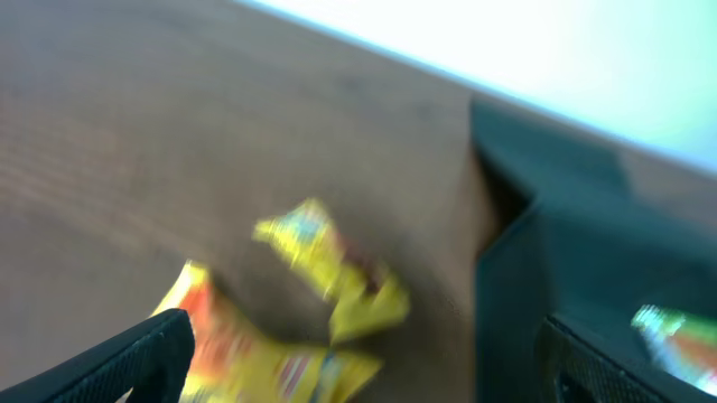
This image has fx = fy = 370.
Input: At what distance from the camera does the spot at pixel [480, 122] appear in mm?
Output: 410 mm
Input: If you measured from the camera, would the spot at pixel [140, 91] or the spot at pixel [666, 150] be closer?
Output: the spot at pixel [140, 91]
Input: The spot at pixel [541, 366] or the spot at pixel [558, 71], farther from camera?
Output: the spot at pixel [558, 71]
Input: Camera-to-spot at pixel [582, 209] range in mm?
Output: 238 mm
